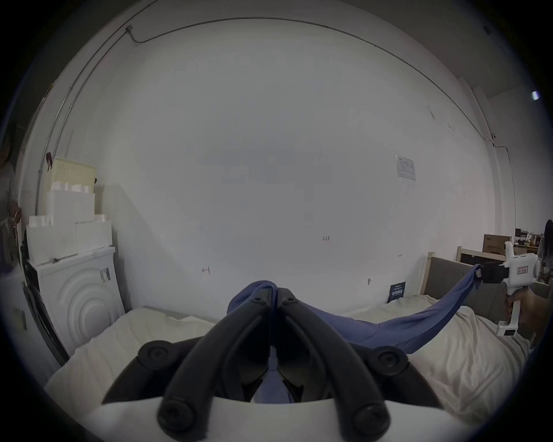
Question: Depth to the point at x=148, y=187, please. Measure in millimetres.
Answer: 761 mm

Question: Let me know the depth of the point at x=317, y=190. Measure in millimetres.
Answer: 854 mm

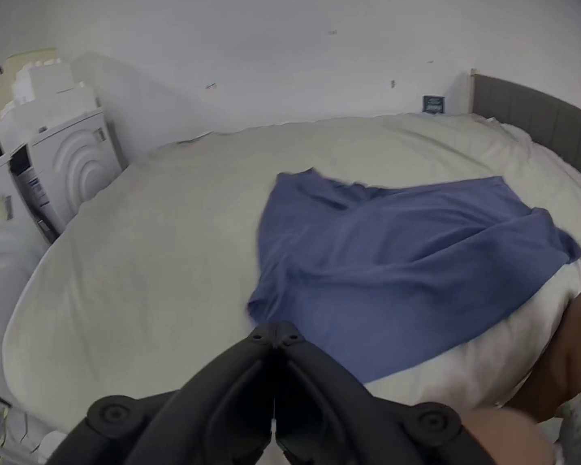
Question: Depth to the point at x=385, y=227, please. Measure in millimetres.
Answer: 359 mm

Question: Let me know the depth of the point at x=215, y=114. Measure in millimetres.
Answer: 1066 mm

